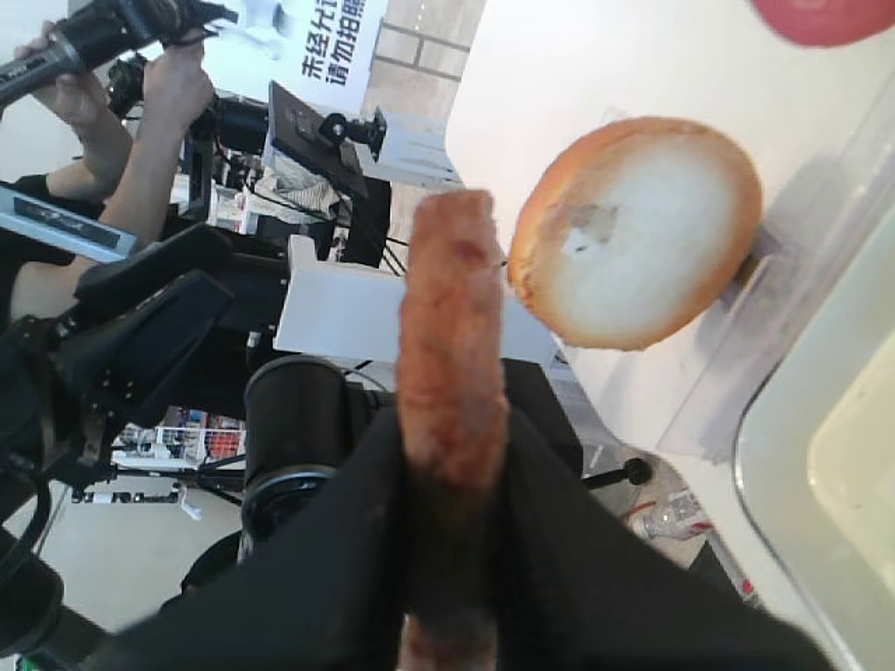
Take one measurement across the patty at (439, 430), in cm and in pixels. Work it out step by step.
Real size ≈ 1.5 cm
Opposite edges: (402, 431), (507, 429)
Size in the image = √((507 − 402)² + (431 − 429)²) = 105 px
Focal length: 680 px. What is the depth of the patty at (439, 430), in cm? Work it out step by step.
Distance from the camera = focal length × real size ÷ size in the image = 680 × 1.5 ÷ 105 = 9.7 cm
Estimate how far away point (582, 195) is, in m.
0.239
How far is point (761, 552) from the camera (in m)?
0.256
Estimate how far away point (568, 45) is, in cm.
45.5
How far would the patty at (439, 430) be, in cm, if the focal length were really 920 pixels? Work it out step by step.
Distance from the camera = focal length × real size ÷ size in the image = 920 × 1.5 ÷ 105 = 13.1 cm
